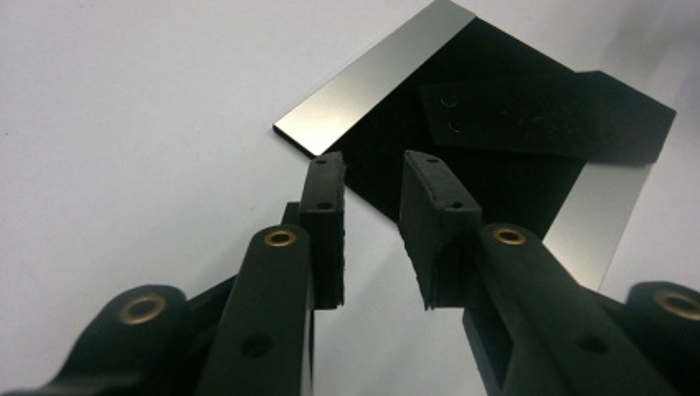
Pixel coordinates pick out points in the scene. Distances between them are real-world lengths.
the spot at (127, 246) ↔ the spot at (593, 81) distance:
26.1 centimetres
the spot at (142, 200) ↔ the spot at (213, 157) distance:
3.5 centimetres
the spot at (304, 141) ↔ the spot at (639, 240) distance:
16.8 centimetres
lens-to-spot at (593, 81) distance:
21.4 centimetres
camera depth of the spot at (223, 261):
14.2 centimetres
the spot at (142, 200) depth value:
15.1 centimetres
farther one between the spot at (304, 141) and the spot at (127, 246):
the spot at (304, 141)
